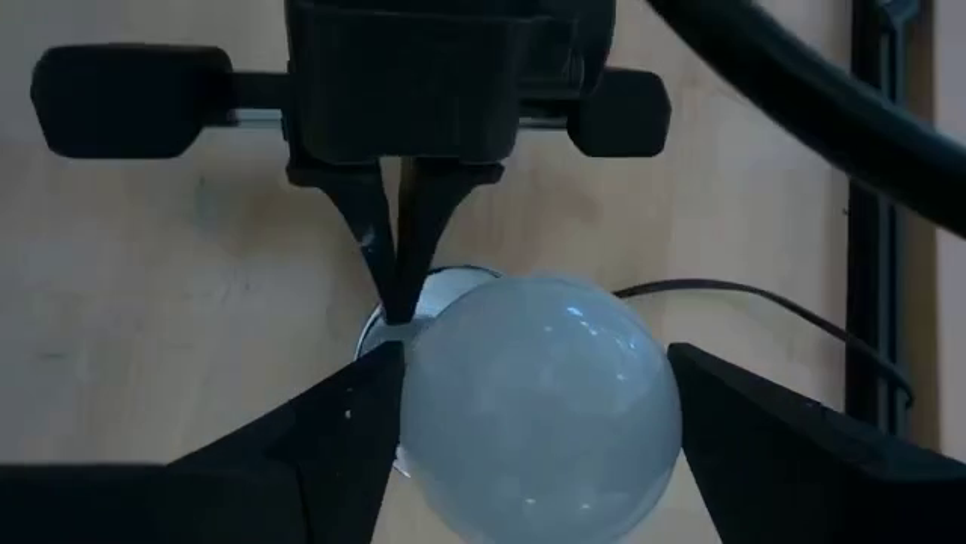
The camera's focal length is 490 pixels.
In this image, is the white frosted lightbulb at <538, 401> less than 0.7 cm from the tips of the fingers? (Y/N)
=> N
